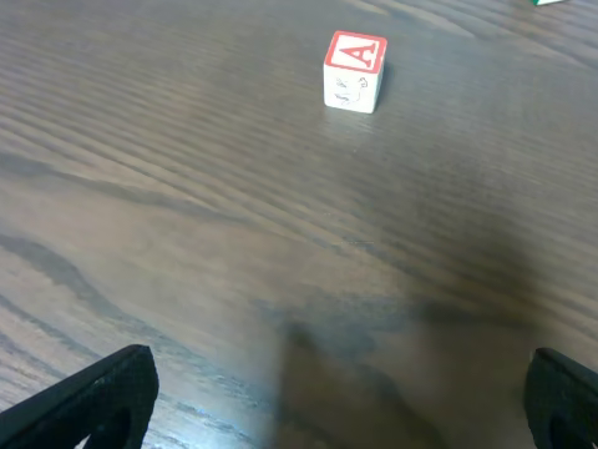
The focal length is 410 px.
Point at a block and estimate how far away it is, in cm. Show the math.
Position in the image: (356, 50)
Edges: (347, 108), (358, 34)
Size in pixels = sqrt((358 - 347)^2 + (108 - 34)^2) = 75 px
Physical size ≈ 4.0 cm
Depth = focal length * physical size / size in pixels = 410 * 4.0 / 75 = 21.9 cm
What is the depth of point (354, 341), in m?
0.182
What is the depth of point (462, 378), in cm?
17.5
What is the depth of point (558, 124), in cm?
23.9
